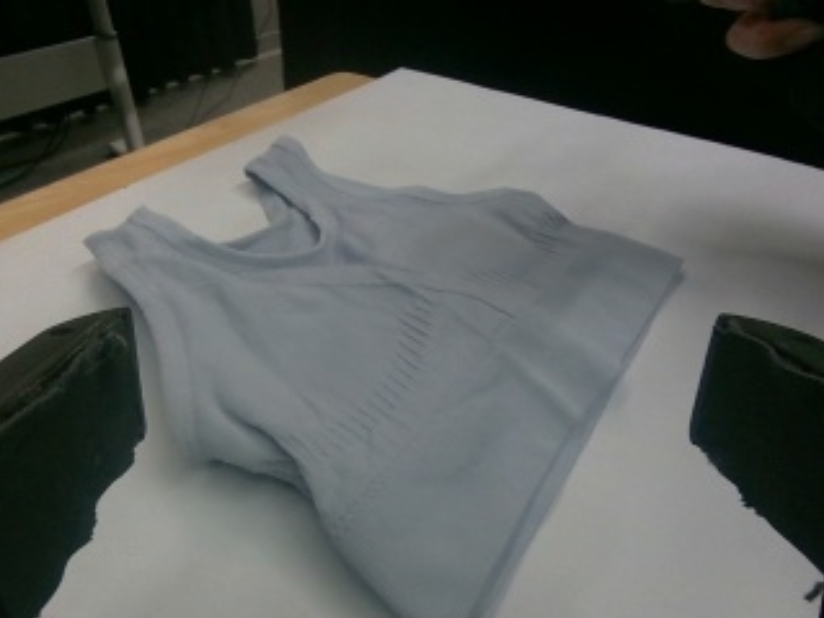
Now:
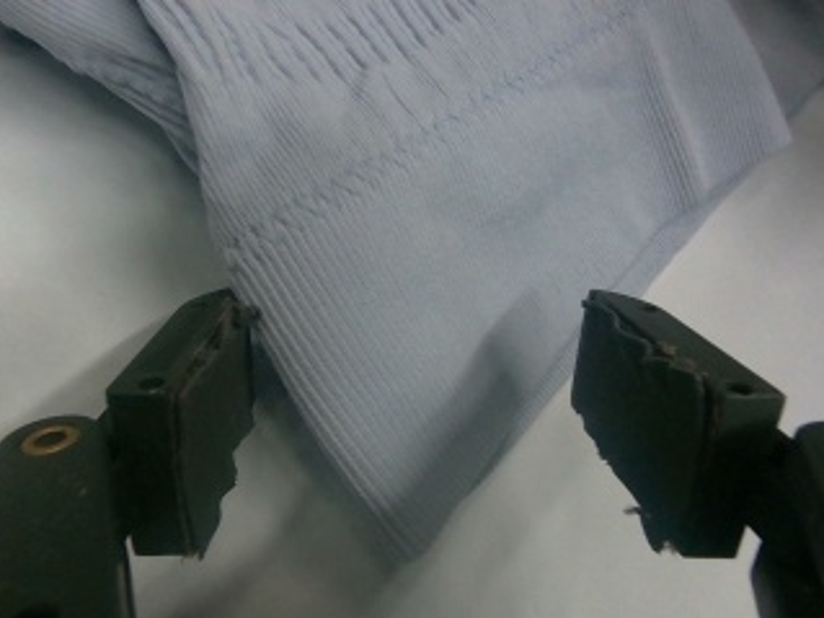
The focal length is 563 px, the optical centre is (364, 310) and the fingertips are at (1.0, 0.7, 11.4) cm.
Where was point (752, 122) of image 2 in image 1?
[590, 370]
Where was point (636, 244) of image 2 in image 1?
[549, 457]
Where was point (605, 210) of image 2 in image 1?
[520, 447]
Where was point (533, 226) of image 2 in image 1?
[477, 470]
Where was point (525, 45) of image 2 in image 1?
[442, 388]
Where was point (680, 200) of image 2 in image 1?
[567, 425]
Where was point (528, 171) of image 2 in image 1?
[463, 447]
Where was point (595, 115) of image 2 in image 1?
[493, 403]
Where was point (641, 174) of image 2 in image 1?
[536, 420]
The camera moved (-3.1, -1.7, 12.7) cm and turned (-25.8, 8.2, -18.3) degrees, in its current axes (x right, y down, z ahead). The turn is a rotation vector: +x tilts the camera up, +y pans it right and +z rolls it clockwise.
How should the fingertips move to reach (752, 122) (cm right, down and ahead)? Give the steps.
Match in image 1: (590, 370)
Lens distortion: small
With the camera's turn undone = (590, 370) rotated by (25.8, -8.2, 18.3) degrees = (517, 172)
Parallax in x = 517 - 752 = -235 px
Pixels from centre = 517 - 364 = 153 px
Depth = (focal length × move right - pixels from centre × move ahead) / parallax = (563 × (-3.1) - 153 × 12.7) / (-235) = (-1745.3 - 1943.1) / (-235) = -3688.4 / (-235) = 15.7 cm
Right of the camera ≈ 11.0 cm
Down from the camera ≈ -5.3 cm
Offset = (right, down, depth) - fingertips = (11.0, -5.3, 15.7) - (1.0, 0.7, 11.4) = (10.0, -6.0, 4.3) cm
Is that point where the fingertips would close? no
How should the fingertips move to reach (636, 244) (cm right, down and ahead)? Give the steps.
Match in image 1: (549, 457)
Lens distortion: small
With the camera's turn undone = (549, 457) rotated by (25.8, -8.2, 18.3) degrees = (447, 237)
Parallax in x = 447 - 636 = -189 px
Pixels from centre = 447 - 364 = 83 px
Depth = (focal length × move right - pixels from centre × move ahead) / parallax = (563 × (-3.1) - 83 × 12.7) / (-189) = (-1745.3 - 1054.1) / (-189) = -2799.4 / (-189) = 14.8 cm
Right of the camera = (x - centre x) × depth / focal length = (636 - 364) × 14.8 / 563 = 7.2 cm
Down from the camera = (y - centre y) × depth / focal length = (244 - 310) × 14.8 / 563 = -1.7 cm
Offset = (right, down, depth) - fingertips = (7.2, -1.7, 14.8) - (1.0, 0.7, 11.4) = (6.2, -2.4, 3.4) cm
Is that point where the fingertips would close? no
